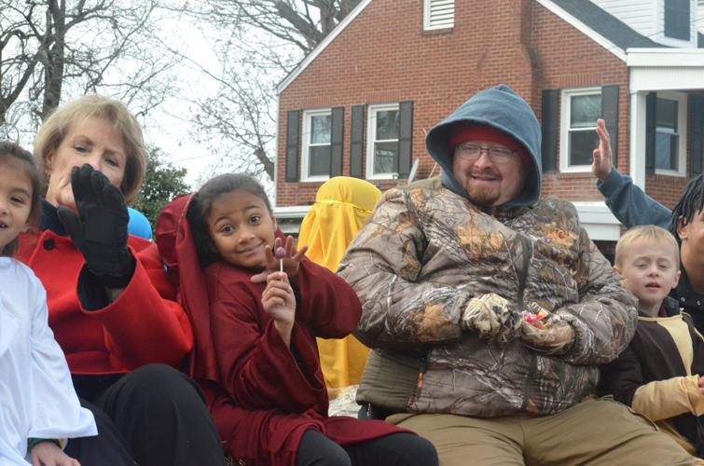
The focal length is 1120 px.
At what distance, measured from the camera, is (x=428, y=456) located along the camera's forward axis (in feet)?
11.2

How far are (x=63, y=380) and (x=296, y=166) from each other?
2338 cm

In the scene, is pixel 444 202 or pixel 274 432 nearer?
pixel 274 432

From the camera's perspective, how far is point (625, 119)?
21484mm

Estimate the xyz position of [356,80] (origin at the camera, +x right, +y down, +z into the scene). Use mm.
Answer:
(105, -3435, 25219)

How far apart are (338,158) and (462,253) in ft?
70.6

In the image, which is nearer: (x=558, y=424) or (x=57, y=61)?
(x=558, y=424)

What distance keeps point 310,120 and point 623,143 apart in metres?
7.85

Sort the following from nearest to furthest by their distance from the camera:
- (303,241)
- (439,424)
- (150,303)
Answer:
(150,303)
(439,424)
(303,241)

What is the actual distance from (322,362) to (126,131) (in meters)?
3.17

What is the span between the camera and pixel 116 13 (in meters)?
22.7

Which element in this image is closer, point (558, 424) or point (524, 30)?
point (558, 424)

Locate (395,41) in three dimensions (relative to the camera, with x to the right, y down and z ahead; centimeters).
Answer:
(96, -421, 2456)

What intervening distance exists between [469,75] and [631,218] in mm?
18132

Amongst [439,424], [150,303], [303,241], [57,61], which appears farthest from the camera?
[57,61]

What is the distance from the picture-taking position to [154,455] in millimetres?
3021

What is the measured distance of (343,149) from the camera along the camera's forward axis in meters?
25.3

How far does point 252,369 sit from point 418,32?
21458mm

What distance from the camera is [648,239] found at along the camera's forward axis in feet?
14.5

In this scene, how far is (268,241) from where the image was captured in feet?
12.0

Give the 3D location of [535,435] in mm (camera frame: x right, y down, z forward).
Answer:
(635, 701, 3869)

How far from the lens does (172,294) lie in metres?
3.63

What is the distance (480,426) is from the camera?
379cm
